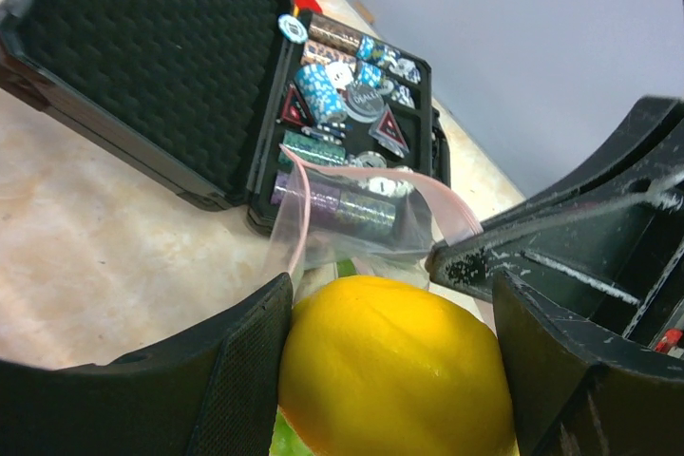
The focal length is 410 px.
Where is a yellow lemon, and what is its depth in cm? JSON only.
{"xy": [394, 384], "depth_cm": 10.7}
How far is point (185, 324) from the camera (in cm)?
38.4
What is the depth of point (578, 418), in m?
0.080
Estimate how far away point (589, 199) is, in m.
0.155
